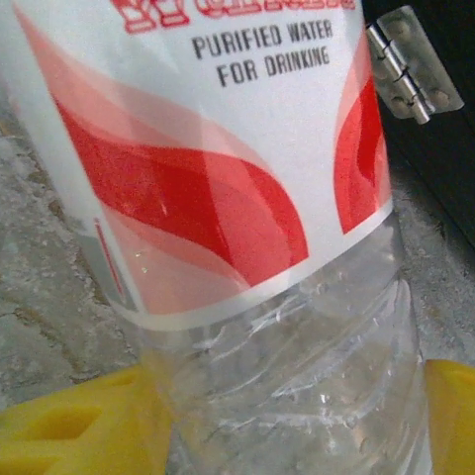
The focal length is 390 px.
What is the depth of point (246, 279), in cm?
5.9
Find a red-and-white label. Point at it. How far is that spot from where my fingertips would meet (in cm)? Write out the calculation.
Where the fingertips would meet: pixel (294, 384), depth ≈ 9.3 cm
Red-and-white label: pixel (206, 133), depth ≈ 5.0 cm
Ahead = object depth − fingertip depth = 5.0 − 9.3 = -4.3 cm
Right of the fingertips ≈ -1.2 cm
Down from the fingertips ≈ -4.9 cm
Straight-line distance = √(ahead² + right² + down²) = √((-4.3)² + (-1.2)² + (-4.9)²) = 6.6 cm
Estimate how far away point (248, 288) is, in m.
0.059
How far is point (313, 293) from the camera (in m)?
0.067
